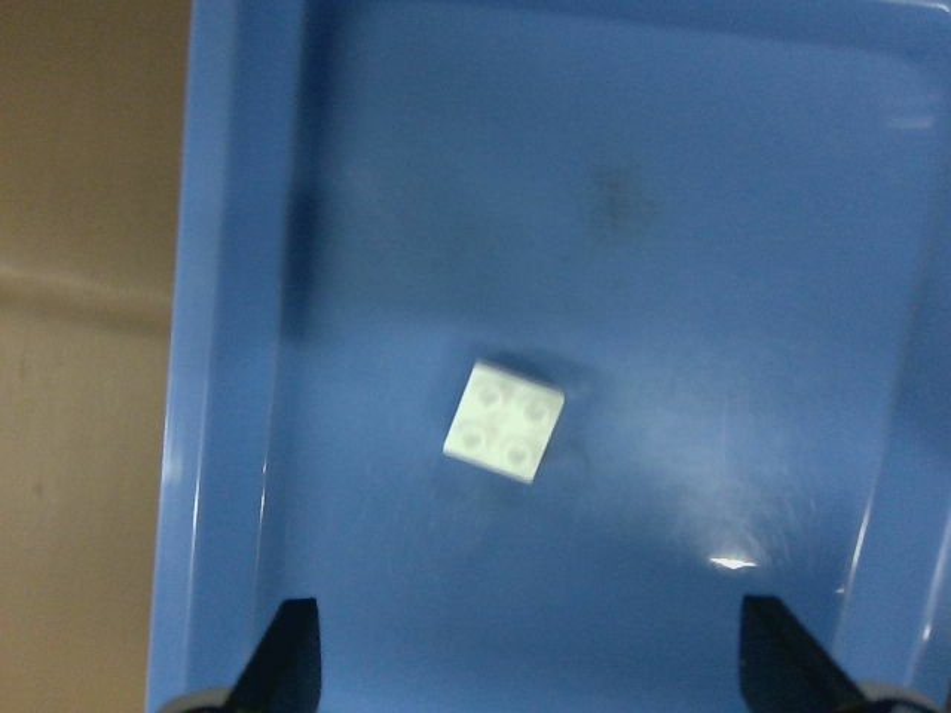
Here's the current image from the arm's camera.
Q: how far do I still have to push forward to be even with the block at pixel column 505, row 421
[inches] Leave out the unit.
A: 4.2
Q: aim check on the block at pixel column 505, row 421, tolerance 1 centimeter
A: nope
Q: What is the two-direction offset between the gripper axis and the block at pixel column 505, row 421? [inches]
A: left: 0.1, then up: 0.9
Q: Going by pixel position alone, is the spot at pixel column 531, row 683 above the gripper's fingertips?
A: nope
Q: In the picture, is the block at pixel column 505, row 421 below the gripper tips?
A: nope
